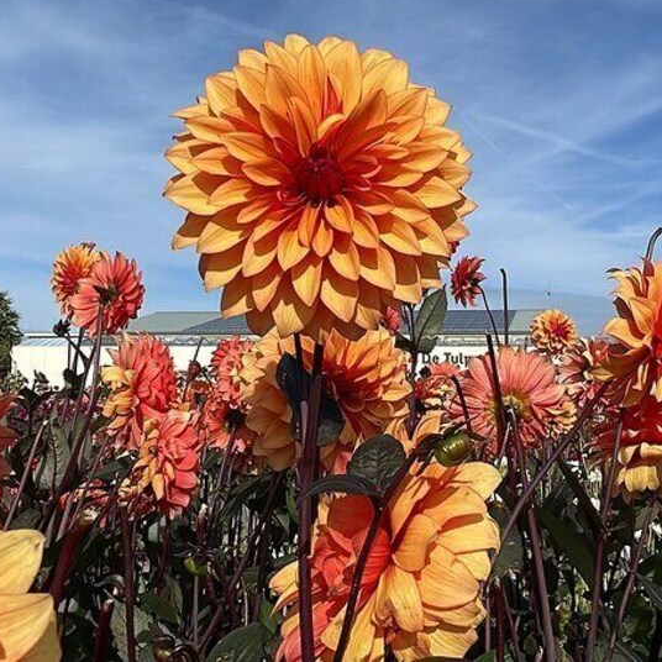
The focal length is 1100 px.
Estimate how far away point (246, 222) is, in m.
0.610
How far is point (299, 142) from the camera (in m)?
0.620
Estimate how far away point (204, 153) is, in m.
0.610
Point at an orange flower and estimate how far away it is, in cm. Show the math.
Pixel: (319, 185)
Opposite edges: (242, 52), (385, 306)
Span in the image = sqrt((385 - 242)^2 + (306 - 52)^2) = 291 px
Actual span ≈ 16.3 cm
Distance = focal length * actual span / span in the image = 1100 * 16.3 / 291 = 61.6 cm
